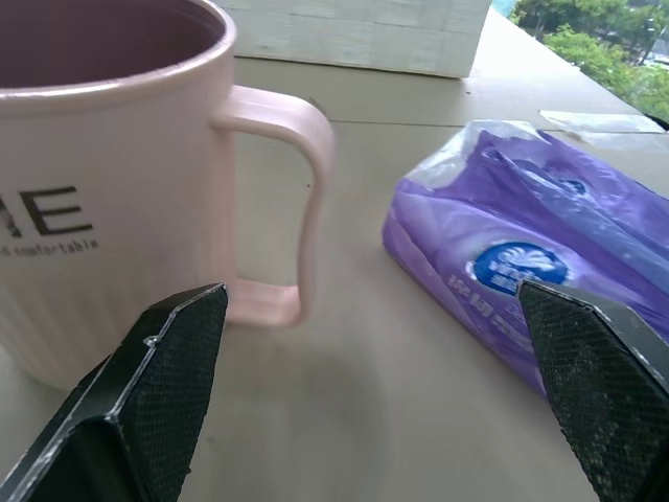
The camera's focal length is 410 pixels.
For the point at (51,258) and the point at (248,281), which is farther from the camera?
[1] the point at (51,258)
[2] the point at (248,281)
[2] the point at (248,281)

Could you work out the distance between the point at (96,221) and the point at (660,156)?
[1] 705 mm
[2] 398 mm
[2] 398 mm

Looking at this photo, is the point at (534,70) or the point at (598,141) farther from where the picture was taken?
[1] the point at (534,70)
[2] the point at (598,141)
[1] the point at (534,70)

If I'm looking through this camera, how far away is the point at (474,378)?
[1] 15 mm
[2] 147 mm
[3] 32 mm
[4] 69 mm
[2] 147 mm

How far is the point at (660,156) from where the picture was taken?
[1] 555 mm
[2] 324 mm
[2] 324 mm

what is distance of the point at (96,221) to the camera
[1] 56 mm
[2] 87 mm
[2] 87 mm

